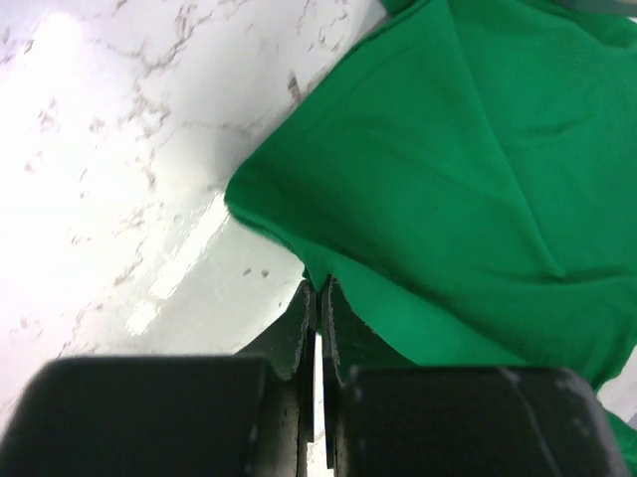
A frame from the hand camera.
Depth of the surface at (478, 280) from the viewer? Measure in inches.
Roughly 12.9 in
Work out how far the surface at (567, 168) is from the camera's viewpoint. Measure in inches.
Roughly 12.9 in
For this image, determine the depth of the surface at (237, 251). Measure in inches.
Roughly 9.2 in
From where this photo was taken, how far away is the surface at (448, 217)? Measure in inches.
Roughly 11.3 in
i need the depth for the surface at (402, 238)
Measure in inches.
Roughly 11.0 in
Does the surface at (535, 95) appear deeper in the image than the surface at (215, 289)? True or false?
True
